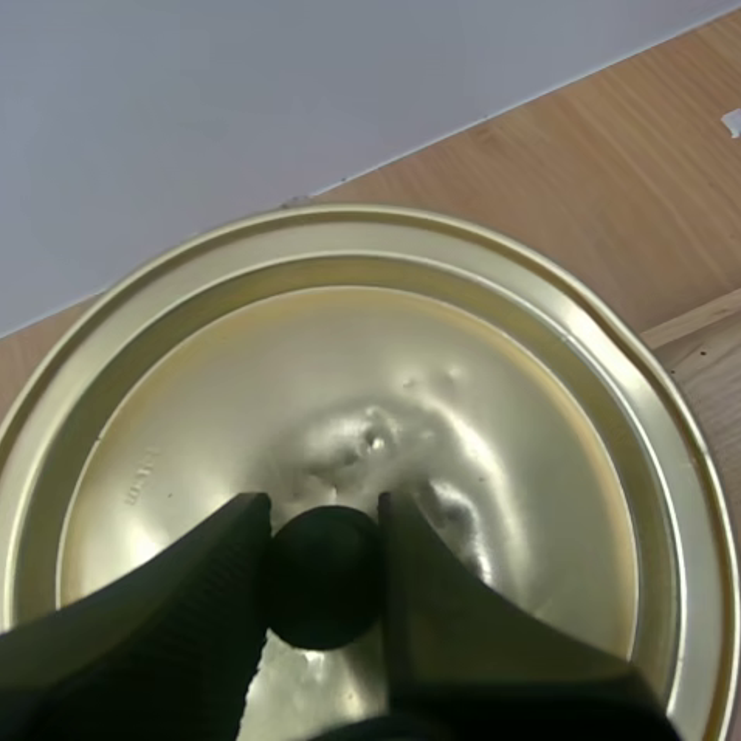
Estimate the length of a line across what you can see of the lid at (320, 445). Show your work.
Actual size ≈ 16.0 cm
Edge pixels: (15, 407), (721, 495)
Size in the image = sqrt((721 - 15)^2 + (495 - 407)^2) = 711 px
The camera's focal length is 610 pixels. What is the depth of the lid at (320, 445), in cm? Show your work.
Distance from the camera = focal length * actual size / size in the image = 610 * 16.0 / 711 = 13.7 cm
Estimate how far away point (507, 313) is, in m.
0.143
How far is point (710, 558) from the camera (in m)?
0.126
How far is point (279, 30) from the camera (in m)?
0.343
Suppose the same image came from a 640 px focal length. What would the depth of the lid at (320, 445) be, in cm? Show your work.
Distance from the camera = focal length * actual size / size in the image = 640 * 16.0 / 711 = 14.4 cm
